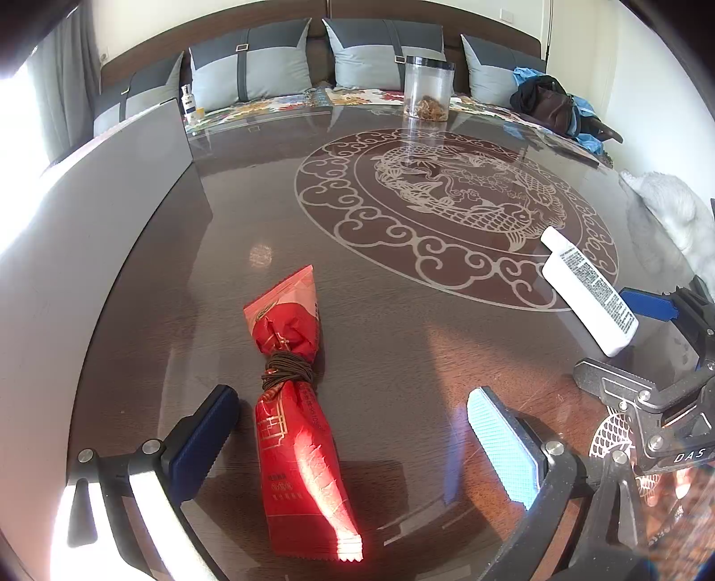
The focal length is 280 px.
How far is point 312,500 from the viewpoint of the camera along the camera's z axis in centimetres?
6.9

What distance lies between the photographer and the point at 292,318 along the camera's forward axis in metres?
0.109

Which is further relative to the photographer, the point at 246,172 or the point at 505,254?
the point at 246,172

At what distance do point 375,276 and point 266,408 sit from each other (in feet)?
0.319

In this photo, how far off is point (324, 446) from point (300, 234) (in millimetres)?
140

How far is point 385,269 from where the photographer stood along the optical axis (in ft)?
0.525

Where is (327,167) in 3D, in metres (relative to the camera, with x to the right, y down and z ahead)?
(-0.022, -0.140, 0.245)

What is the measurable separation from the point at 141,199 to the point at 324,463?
269 mm

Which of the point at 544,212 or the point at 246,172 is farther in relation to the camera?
the point at 246,172

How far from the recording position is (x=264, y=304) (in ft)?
0.390

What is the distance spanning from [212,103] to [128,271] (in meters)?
1.126

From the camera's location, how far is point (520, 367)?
0.121 meters

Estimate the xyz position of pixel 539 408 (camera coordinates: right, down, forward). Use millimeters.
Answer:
(94, 49, 107)

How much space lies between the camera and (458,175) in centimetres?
24.1

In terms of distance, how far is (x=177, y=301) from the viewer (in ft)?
0.486

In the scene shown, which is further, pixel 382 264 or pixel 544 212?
pixel 544 212

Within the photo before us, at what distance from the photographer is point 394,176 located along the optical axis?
23.3cm

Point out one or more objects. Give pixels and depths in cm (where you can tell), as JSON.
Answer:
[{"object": "red packet", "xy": [297, 416], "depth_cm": 8.7}, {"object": "dark elastic band", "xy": [286, 373]}, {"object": "table", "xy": [402, 313], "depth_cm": 14.1}]
